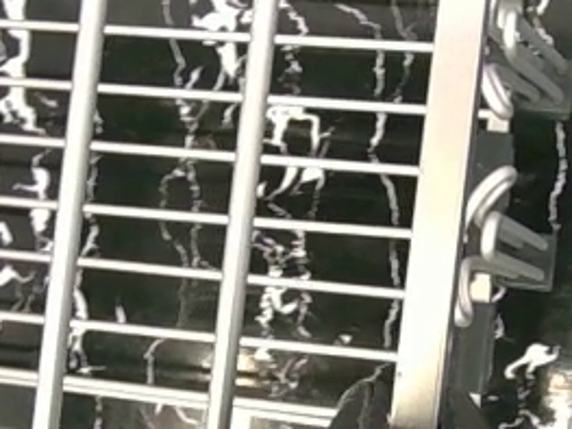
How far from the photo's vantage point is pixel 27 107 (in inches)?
16.43

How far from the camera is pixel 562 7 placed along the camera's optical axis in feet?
1.177

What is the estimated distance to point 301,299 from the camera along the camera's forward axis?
37.4cm

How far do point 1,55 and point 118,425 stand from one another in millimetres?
178

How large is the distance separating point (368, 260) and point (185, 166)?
0.093m

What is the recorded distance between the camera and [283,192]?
381 millimetres

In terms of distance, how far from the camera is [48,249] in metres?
0.407

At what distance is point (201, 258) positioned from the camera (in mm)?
388

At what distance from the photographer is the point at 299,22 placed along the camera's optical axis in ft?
1.274

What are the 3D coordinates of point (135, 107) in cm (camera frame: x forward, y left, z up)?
(40.4, 6.6, 4.7)

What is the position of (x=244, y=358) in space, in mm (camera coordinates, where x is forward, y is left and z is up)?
(379, 18, -64)

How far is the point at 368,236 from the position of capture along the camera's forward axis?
369 mm

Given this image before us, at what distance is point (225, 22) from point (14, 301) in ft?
0.521

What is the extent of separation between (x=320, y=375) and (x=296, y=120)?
11.2cm

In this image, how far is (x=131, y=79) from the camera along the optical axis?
40.6 centimetres

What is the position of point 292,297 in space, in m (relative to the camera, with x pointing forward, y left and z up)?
(0.375, -0.004, -0.036)
